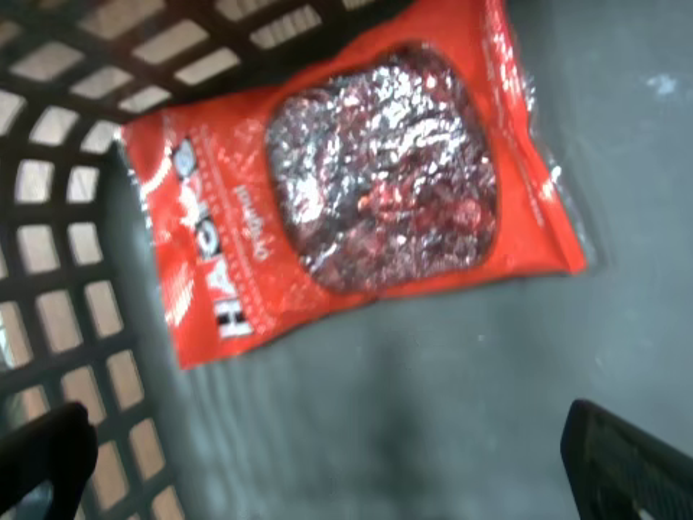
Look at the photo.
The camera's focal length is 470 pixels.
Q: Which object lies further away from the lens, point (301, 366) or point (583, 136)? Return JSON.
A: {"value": "point (301, 366)"}
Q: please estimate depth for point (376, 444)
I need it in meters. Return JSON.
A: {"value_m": 0.207}
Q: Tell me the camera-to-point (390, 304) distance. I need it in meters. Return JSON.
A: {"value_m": 0.198}
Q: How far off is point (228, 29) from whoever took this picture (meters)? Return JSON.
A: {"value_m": 0.164}
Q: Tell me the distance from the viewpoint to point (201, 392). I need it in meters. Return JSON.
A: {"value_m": 0.233}
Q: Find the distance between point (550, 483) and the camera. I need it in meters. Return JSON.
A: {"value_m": 0.185}
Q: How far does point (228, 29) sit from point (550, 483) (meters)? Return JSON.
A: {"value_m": 0.210}
